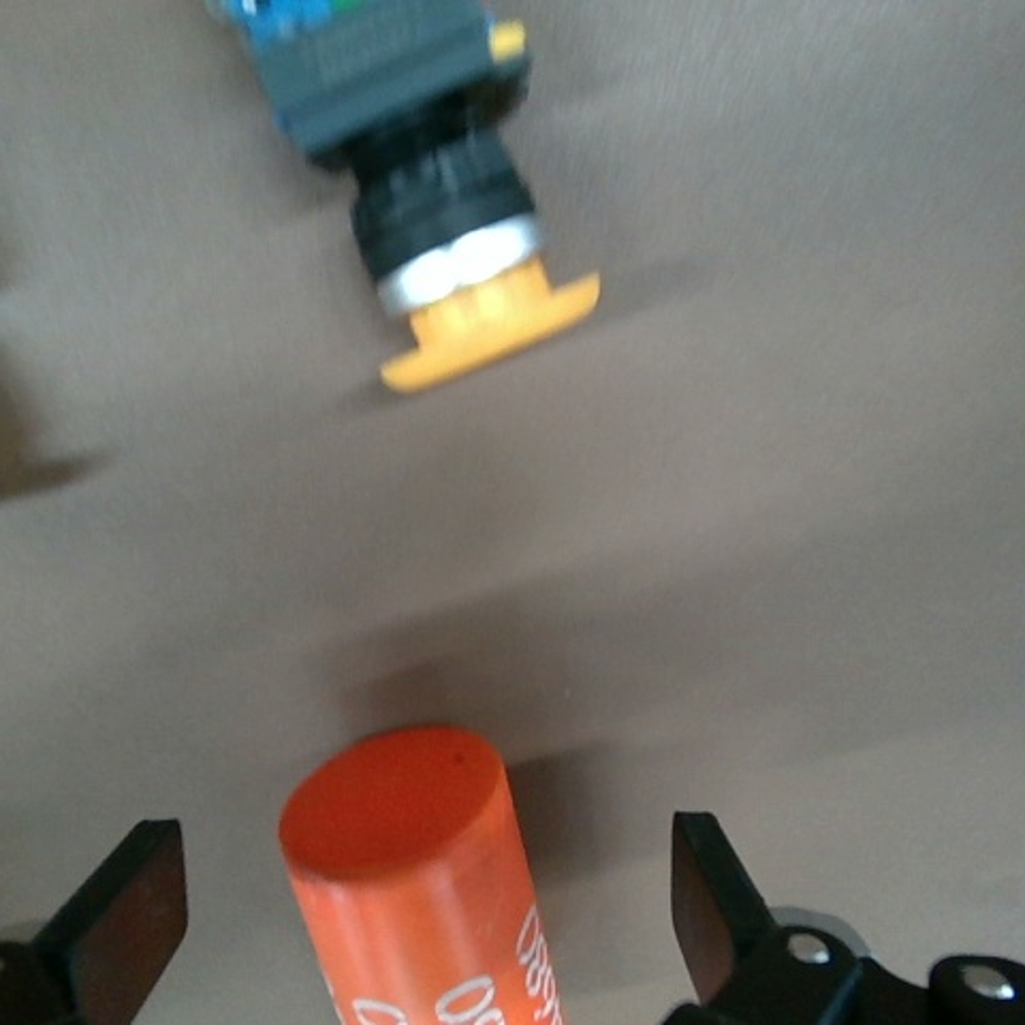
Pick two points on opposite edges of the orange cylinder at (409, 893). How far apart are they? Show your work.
Physical size ≈ 4.2 cm
Endpoints: (305, 919), (525, 866)
Size in pixels = √((525 − 305)² + (919 − 866)²) = 226 px
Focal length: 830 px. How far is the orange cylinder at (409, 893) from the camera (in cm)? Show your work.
Distance = focal length × physical size / size in pixels = 830 × 4.2 / 226 = 15.4 cm
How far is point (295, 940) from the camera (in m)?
0.20
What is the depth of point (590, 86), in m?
0.14
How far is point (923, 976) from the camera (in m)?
0.20
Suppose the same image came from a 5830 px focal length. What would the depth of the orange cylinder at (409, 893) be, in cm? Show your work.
Distance = focal length × physical size / size in pixels = 5830 × 4.2 / 226 = 108.3 cm
